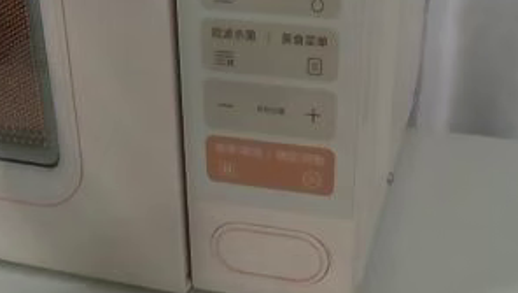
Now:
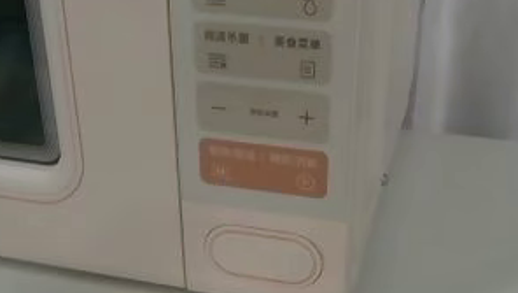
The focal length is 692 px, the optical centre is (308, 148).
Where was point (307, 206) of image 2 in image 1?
[313, 203]
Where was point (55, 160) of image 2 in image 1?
[55, 162]
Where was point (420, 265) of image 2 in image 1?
[426, 264]
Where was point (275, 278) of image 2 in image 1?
[281, 275]
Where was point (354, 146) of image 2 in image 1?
[361, 144]
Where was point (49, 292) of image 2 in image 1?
[55, 289]
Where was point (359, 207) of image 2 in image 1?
[365, 205]
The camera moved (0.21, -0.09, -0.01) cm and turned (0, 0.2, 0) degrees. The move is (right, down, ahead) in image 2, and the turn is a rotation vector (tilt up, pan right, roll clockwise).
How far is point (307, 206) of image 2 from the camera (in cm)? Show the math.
Same point in image 1: (313, 203)
Lens distortion: small
Corrected for the turn = (313, 203) rotated by (0, -0.2, 0) degrees = (311, 203)
Shift in x = 311 − 307 = 4 px, too small to triangulate
Estimated depth ≈ 30.9 cm
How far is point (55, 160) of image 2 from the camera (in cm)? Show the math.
Same point in image 1: (55, 162)
Lens distortion: small
Corrected for the turn = (55, 162) rotated by (0, -0.2, 0) degrees = (52, 162)
Shift in x = 52 − 55 = -3 px, too small to triangulate
Estimated depth ≈ 33.6 cm
